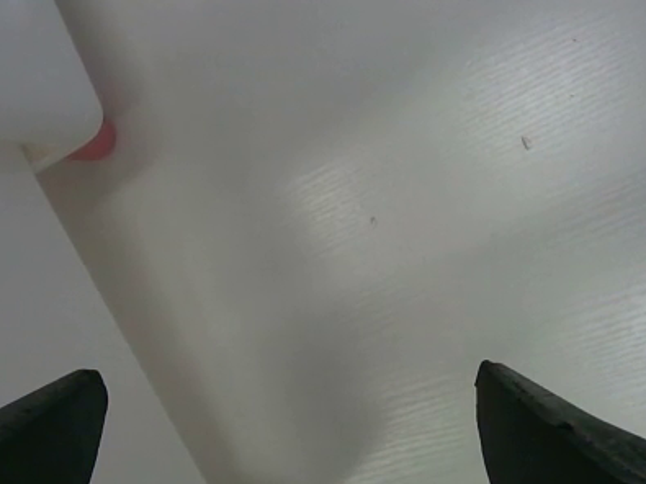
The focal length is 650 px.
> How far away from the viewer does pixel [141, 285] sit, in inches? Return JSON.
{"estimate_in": 16.1}
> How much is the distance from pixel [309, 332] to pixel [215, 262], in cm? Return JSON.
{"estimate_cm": 7.2}
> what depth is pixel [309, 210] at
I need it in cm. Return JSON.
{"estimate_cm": 37.6}
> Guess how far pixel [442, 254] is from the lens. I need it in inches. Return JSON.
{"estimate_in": 14.2}
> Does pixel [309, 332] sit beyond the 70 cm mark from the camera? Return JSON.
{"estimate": false}
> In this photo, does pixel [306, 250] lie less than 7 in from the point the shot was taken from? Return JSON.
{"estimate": false}
